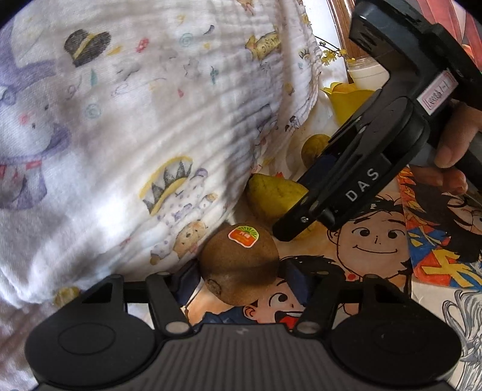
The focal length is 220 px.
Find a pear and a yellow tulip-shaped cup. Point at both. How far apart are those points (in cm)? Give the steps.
Pear: pixel (275, 195), depth: about 18.8 cm
Yellow tulip-shaped cup: pixel (346, 102), depth: about 32.6 cm
Gap in the image plane: about 23.2 cm
Depth gap = 32.6 - 18.8 = 13.8 cm
Straight-line distance = sqrt(gap in the image plane^2 + depth gap^2) = sqrt(23.2^2 + 13.8^2) = 27.0 cm
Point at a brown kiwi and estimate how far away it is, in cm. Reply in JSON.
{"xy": [239, 264], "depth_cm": 13.6}
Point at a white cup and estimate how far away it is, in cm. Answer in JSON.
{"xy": [366, 72], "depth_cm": 28.8}
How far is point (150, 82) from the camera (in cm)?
6.9
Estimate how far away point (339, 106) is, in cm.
34.9
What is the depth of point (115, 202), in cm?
6.6
